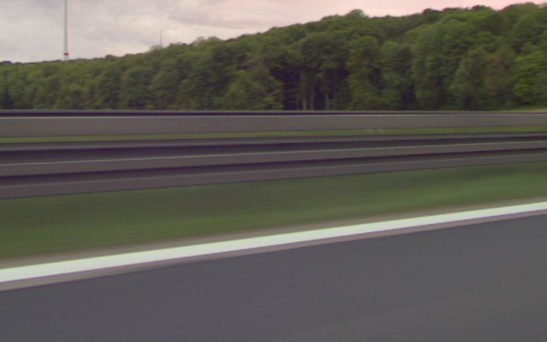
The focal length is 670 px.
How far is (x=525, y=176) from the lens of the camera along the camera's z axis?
455 inches

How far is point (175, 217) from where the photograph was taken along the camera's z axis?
7.19 m

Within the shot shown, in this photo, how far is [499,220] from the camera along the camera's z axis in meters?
8.54

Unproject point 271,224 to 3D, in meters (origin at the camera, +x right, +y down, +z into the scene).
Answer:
(-0.05, 0.54, 7.42)

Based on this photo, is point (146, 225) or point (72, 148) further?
point (72, 148)

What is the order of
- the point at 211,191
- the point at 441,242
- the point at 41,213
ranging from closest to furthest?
the point at 41,213
the point at 441,242
the point at 211,191

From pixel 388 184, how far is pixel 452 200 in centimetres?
86

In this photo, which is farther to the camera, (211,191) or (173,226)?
(211,191)

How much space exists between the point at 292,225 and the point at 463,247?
170cm

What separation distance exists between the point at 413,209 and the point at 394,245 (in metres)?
1.92

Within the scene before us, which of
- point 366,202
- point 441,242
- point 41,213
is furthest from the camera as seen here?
point 366,202

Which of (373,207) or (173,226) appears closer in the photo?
(173,226)

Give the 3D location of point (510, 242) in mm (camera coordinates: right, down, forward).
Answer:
(2321, 665, 7350)

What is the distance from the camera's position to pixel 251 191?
837 centimetres

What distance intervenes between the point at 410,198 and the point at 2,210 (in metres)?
5.28

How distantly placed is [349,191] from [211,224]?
9.41 ft

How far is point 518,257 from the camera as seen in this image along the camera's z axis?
6725mm

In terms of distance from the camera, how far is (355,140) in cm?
1179

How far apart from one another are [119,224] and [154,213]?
520 millimetres

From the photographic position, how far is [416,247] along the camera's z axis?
6968 millimetres

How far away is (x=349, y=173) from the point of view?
872cm

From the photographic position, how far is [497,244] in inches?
286

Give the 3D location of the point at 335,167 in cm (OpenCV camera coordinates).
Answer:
(73, -5, 868)
